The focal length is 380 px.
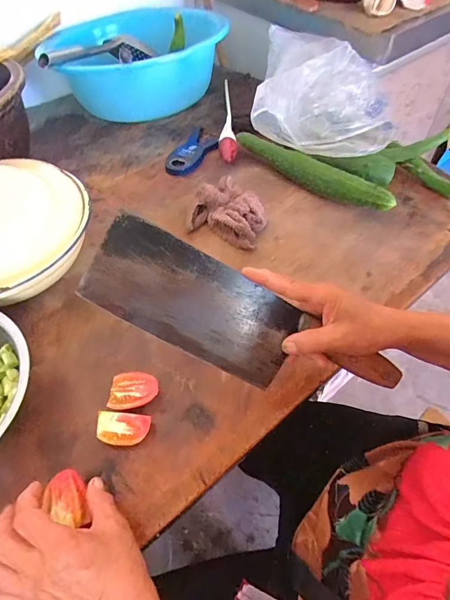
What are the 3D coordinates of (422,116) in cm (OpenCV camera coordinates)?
(52.0, -48.2, 98.0)

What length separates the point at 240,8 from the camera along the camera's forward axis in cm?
90.3

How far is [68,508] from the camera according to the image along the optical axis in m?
0.353

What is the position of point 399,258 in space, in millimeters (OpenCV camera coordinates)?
(252, -60, 537)

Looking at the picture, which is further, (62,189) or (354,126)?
(354,126)

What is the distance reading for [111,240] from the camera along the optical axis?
0.330m

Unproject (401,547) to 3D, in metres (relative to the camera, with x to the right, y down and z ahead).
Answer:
(0.133, 0.187, 0.279)

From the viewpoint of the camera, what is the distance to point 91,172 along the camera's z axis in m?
0.668

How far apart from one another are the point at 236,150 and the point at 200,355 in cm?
40.8

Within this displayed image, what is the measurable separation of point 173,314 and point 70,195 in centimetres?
27.5

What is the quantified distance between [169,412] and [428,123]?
107.9 cm

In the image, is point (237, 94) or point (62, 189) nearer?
point (62, 189)

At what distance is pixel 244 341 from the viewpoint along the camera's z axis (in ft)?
1.215

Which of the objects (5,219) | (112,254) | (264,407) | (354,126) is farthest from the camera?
(354,126)

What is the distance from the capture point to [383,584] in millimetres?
274

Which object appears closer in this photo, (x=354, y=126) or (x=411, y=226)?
(x=411, y=226)

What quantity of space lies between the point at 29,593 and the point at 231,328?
0.884 ft

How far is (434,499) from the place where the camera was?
27.4 cm

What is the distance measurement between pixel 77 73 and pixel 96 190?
0.238m

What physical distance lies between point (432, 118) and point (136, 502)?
1.177m

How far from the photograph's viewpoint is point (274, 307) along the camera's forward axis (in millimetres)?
359

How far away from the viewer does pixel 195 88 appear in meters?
0.765

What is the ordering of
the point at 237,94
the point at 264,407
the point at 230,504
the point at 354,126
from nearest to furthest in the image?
1. the point at 264,407
2. the point at 354,126
3. the point at 237,94
4. the point at 230,504
